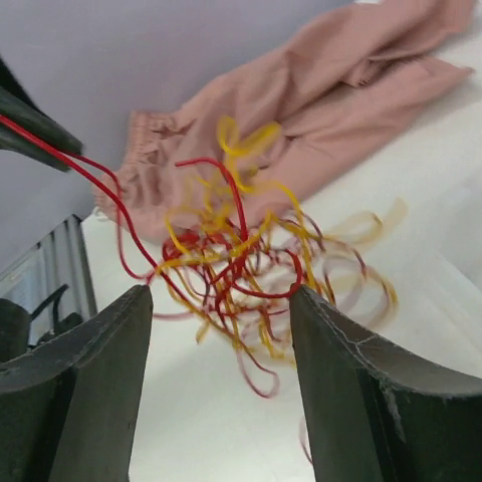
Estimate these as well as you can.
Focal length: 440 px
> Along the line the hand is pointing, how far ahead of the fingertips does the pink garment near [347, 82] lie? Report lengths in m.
Around 0.362 m to go.
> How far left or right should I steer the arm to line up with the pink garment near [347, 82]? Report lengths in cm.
About 14.1 cm right.
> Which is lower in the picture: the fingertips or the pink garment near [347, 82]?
In the picture, the fingertips appear lower than the pink garment near [347, 82].
